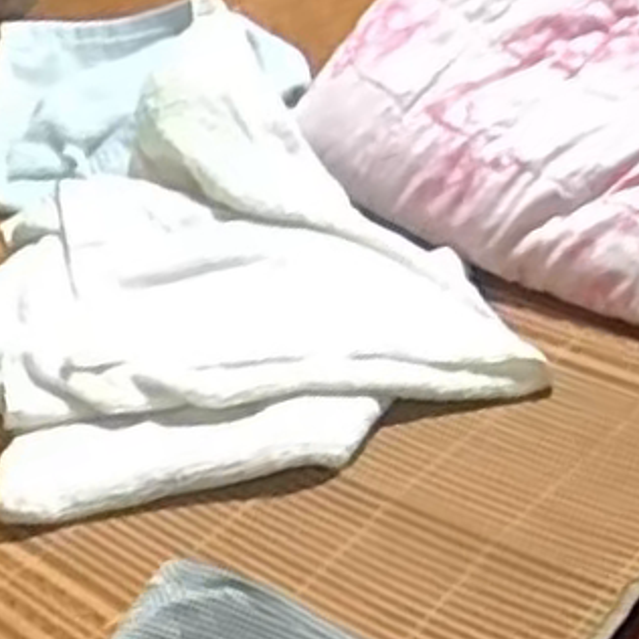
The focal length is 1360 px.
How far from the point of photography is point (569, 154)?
85.6 centimetres

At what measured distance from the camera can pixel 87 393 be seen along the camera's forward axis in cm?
80.7

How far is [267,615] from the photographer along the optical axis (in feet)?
2.198

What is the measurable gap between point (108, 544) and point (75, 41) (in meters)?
0.544

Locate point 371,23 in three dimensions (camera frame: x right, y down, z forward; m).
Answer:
(0.037, -0.206, 0.949)

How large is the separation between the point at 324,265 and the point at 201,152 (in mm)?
125

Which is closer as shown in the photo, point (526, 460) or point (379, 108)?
point (526, 460)

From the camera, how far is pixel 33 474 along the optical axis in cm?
77.2

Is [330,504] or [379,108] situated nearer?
[330,504]

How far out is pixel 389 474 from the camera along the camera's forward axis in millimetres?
750

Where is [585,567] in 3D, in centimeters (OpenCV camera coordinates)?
(12.9, 12.1, 65.1)

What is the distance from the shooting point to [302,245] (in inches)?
34.77

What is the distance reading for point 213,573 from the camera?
2.296 ft

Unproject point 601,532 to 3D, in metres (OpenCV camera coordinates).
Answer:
(0.142, 0.108, 0.674)

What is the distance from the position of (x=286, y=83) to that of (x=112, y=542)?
386 mm

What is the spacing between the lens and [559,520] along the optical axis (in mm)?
690

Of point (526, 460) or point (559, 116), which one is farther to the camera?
point (559, 116)

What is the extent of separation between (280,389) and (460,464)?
4.64 inches

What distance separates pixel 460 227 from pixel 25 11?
0.535 metres

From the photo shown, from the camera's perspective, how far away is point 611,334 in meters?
0.831

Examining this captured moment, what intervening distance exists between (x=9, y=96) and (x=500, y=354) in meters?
0.515
